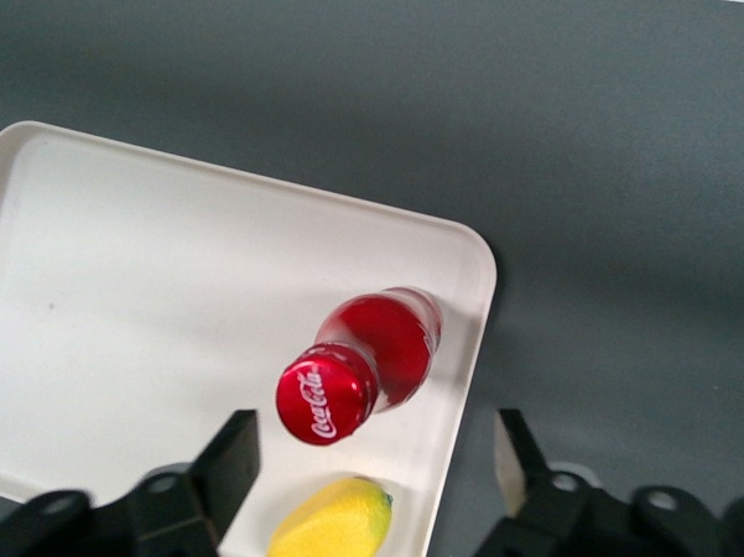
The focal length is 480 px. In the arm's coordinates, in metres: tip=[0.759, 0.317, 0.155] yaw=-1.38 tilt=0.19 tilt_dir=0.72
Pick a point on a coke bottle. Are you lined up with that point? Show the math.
Coke bottle: at (367, 362)
Going straight down, the gripper lands at: (382, 404)
Gap right in the image ≈ 0.000 m
Gap up in the image ≈ 0.021 m
Image right, in the arm's axes = (cos(yaw), sin(yaw)) = (cos(-1.38), sin(-1.38)) = (0.190, -0.982)
Image up, in the arm's axes = (-sin(yaw), cos(yaw)) = (0.982, 0.190)
Move = gap right * image right + gap up * image up = 0.000 * (0.190, -0.982) + 0.021 * (0.982, 0.190) = (0.021, 0.004) m
Goal = tip + move = (0.759, 0.317) + (0.021, 0.004) = (0.780, 0.321) m
Length of the move = sqrt(0.021^2 + 0.004^2) = 0.021 m
Lined up (within 0.02 m)? 0.021 >= 0.02, so no
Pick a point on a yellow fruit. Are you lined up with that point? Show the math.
Yellow fruit: at (342, 520)
Going straight down, the gripper lands at: (382, 404)
Gap right in the image ≈ -0.040 m
Gap up in the image ≈ -0.093 m
Image right, in the arm's axes = (cos(yaw), sin(yaw)) = (cos(-1.38), sin(-1.38)) = (0.190, -0.982)
Image up, in the arm's axes = (-sin(yaw), cos(yaw)) = (0.982, 0.190)
Move = gap right * image right + gap up * image up = -0.040 * (0.190, -0.982) + (-0.093) * (0.982, 0.190) = (-0.099, 0.022) m
Goal = tip + move = (0.759, 0.317) + (-0.099, 0.022) = (0.660, 0.339) m
Length of the move = sqrt((-0.099)^2 + 0.022^2) = 0.101 m
Lined up (within 0.02 m)? 0.101 >= 0.02, so no
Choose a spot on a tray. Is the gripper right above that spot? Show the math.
Tray: at (166, 279)
Going straight down, the gripper lands at: (382, 404)
Gap right in the image ≈ -0.174 m
Gap up in the image ≈ 0.051 m
Image right, in the arm's axes = (cos(yaw), sin(yaw)) = (cos(-1.38), sin(-1.38)) = (0.190, -0.982)
Image up, in the arm's axes = (-sin(yaw), cos(yaw)) = (0.982, 0.190)
Move = gap right * image right + gap up * image up = -0.174 * (0.190, -0.982) + 0.051 * (0.982, 0.190) = (0.017, 0.181) m
Goal = tip + move = (0.759, 0.317) + (0.017, 0.181) = (0.776, 0.498) m
Length of the move = sqrt(0.017^2 + 0.181^2) = 0.182 m
Lined up (within 0.02 m)? 0.182 >= 0.02, so no
